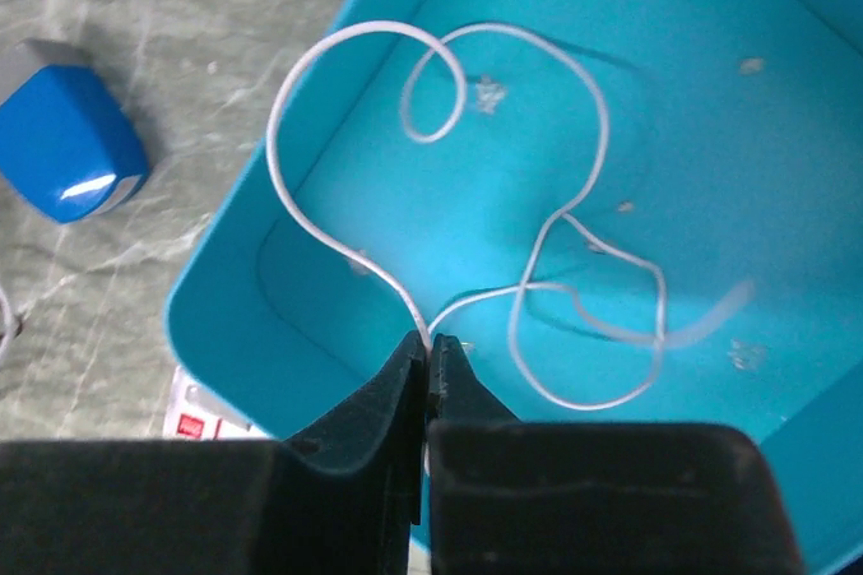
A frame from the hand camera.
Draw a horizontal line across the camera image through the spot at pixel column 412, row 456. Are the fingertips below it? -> No.
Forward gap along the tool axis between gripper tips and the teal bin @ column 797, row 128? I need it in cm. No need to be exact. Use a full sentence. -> The approach depth from the fingertips to the teal bin @ column 797, row 128 is about 6 cm.
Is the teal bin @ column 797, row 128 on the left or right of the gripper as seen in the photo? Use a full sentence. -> To grasp the teal bin @ column 797, row 128, the jaws have to slide right.
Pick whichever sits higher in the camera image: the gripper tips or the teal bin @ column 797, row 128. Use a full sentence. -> In the camera image, the teal bin @ column 797, row 128 appears higher than the gripper tips.
